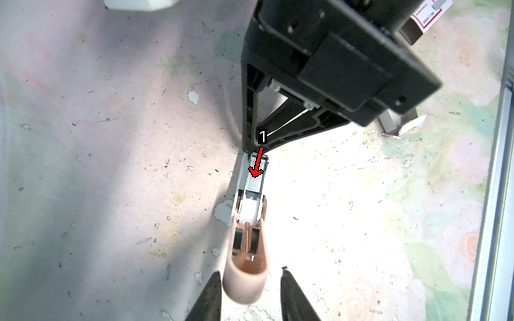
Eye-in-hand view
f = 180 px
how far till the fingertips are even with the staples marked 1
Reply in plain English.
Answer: That'd be 8 cm.
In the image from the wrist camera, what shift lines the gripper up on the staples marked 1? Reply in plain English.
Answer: Just 1 cm to the right and 2 cm up.
